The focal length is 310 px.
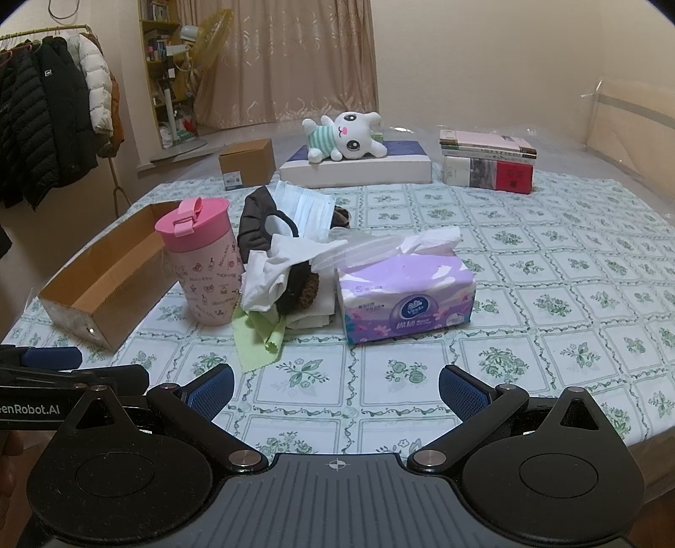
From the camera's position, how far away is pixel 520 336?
302 mm

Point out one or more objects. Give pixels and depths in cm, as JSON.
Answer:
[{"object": "flat white box", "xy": [359, 171], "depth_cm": 69.0}, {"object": "plush toy", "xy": [344, 137], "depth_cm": 66.4}, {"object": "pale blue face mask", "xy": [306, 207], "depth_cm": 46.3}, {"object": "dark garment", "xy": [253, 224], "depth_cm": 38.8}, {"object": "small brown carton", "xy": [247, 162], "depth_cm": 75.5}, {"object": "purple tissue pack", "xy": [407, 297], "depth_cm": 29.3}]

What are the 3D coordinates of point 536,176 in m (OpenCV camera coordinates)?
(0.568, -0.326, 0.722)

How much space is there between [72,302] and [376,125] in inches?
30.18

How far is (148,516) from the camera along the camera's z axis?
0.115 ft

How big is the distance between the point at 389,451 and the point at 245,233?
29.8 cm

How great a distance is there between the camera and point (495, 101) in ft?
4.05

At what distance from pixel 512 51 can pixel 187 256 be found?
1731 millimetres

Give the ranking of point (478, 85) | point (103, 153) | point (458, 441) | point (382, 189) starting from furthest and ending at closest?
point (478, 85) → point (103, 153) → point (382, 189) → point (458, 441)

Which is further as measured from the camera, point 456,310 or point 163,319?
point 163,319

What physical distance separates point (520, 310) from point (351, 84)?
2105 millimetres

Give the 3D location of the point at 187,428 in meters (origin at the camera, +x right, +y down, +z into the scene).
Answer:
(-0.036, 0.033, 0.065)

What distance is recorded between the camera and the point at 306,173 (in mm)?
707

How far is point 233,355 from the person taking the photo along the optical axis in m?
0.33

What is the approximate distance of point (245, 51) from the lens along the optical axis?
176.5 cm

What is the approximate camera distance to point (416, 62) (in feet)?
3.88

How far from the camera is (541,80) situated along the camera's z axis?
3.614 feet

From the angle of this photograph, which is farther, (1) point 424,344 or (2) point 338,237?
(2) point 338,237
